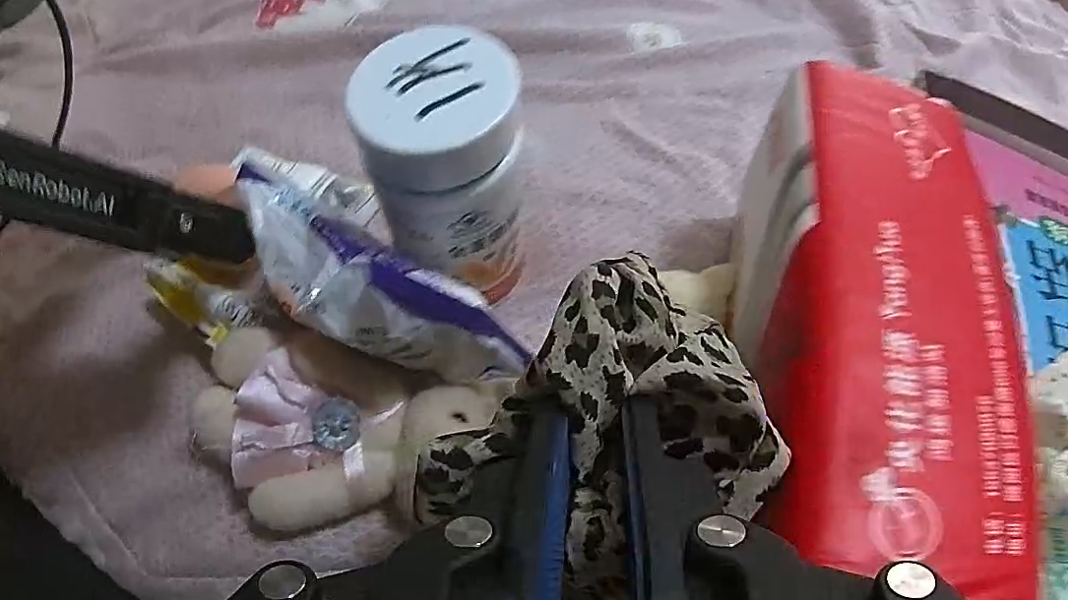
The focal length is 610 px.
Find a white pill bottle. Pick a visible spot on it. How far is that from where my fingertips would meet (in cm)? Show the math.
Where the fingertips would meet: pixel (605, 420), depth ≈ 12.9 cm
White pill bottle: pixel (439, 162), depth ≈ 15.0 cm
Ahead = object depth - fingertip depth = 15.0 - 12.9 = 2.1 cm
Right of the fingertips ≈ -4.2 cm
Down from the fingertips ≈ -5.9 cm
Total distance = sqrt(ahead^2 + right^2 + down^2) = sqrt(2.1^2 + (-4.2)^2 + (-5.9)^2) = 7.5 cm
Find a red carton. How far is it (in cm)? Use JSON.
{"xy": [887, 330], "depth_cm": 13.0}
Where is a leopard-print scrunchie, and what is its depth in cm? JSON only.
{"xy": [621, 339], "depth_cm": 11.8}
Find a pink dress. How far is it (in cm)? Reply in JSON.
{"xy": [296, 433], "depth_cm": 15.9}
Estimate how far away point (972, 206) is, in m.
0.161
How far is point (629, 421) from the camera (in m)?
0.104
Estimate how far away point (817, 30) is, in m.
0.370
